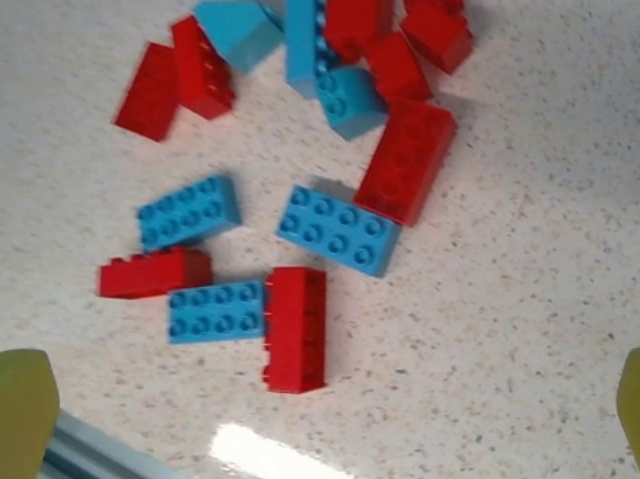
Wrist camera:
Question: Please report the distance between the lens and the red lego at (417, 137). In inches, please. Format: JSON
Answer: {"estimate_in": 11.9}

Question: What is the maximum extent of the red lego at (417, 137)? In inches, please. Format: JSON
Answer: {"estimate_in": 2.5}

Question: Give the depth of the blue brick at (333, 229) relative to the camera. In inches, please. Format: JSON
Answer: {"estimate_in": 12.3}

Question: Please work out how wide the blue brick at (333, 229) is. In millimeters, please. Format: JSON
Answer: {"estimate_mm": 30}

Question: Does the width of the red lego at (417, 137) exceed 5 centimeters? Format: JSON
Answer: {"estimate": false}

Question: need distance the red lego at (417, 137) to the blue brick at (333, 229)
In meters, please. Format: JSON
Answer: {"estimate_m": 0.067}

